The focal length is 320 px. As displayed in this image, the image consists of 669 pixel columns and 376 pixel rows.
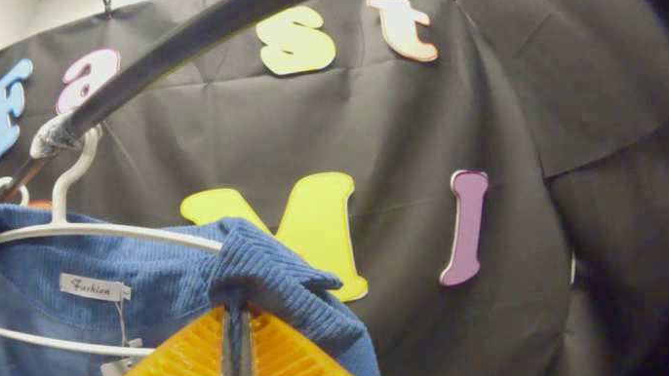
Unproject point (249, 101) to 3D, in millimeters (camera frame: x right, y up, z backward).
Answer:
(-183, 221, -654)

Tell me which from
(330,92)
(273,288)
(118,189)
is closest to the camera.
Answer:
(273,288)

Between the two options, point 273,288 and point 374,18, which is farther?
point 374,18

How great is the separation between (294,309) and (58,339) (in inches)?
6.26

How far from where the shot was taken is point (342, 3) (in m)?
0.789

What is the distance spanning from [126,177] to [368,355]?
1.990 feet

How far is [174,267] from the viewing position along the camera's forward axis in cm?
15.9

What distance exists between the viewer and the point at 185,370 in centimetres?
7.5

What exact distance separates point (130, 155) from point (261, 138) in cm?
29.0

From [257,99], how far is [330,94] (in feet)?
0.559

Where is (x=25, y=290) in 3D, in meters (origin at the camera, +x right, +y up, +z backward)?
(-0.184, -0.080, -0.112)

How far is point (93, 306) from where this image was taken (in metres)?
0.133

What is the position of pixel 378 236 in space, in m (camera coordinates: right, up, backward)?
(0.097, -0.112, -0.644)

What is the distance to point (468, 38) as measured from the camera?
0.820m

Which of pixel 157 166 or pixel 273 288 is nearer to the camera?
pixel 273 288

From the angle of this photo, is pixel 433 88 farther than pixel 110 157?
Yes

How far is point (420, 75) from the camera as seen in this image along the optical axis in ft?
2.459

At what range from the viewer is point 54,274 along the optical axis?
125 mm

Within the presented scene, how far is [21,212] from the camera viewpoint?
121mm

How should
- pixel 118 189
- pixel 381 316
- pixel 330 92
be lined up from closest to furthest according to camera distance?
pixel 118 189 → pixel 381 316 → pixel 330 92

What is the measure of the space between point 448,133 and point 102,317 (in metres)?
0.768

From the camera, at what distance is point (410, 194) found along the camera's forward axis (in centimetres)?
67.8
